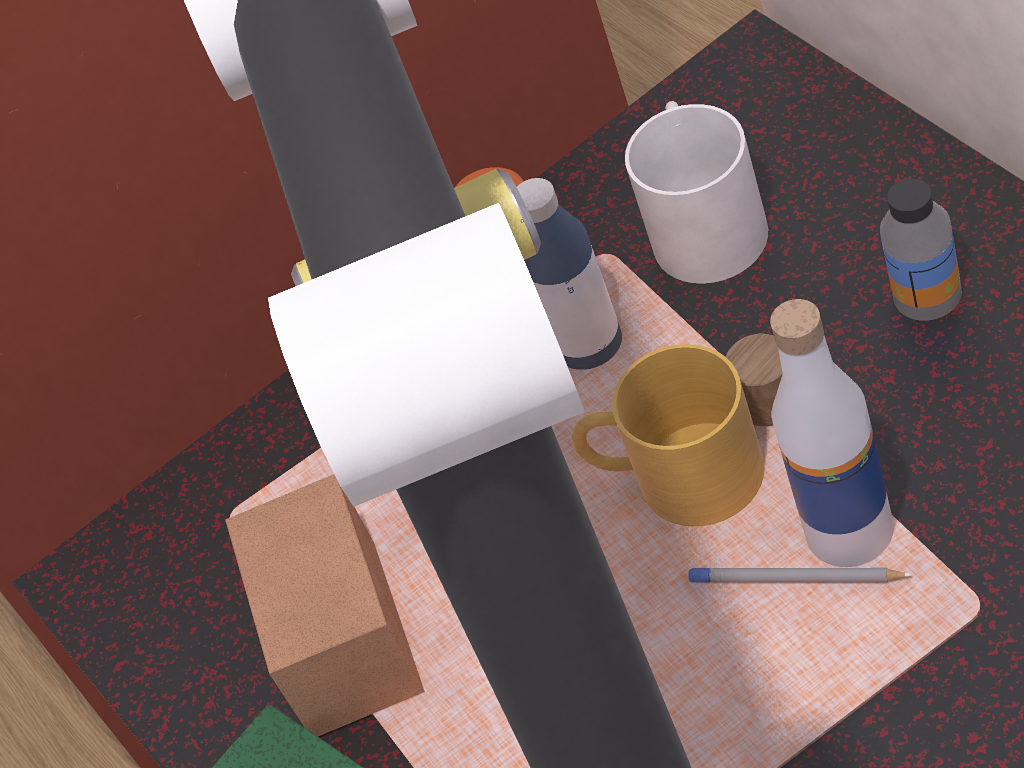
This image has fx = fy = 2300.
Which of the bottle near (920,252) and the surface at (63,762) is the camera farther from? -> The surface at (63,762), it's more distant.
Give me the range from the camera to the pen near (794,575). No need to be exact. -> It's roughly 5 feet from the lens.
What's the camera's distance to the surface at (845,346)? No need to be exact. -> Close to 5 feet.
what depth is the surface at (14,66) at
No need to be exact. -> That's 6 feet.
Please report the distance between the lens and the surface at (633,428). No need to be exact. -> Maybe 5 feet.
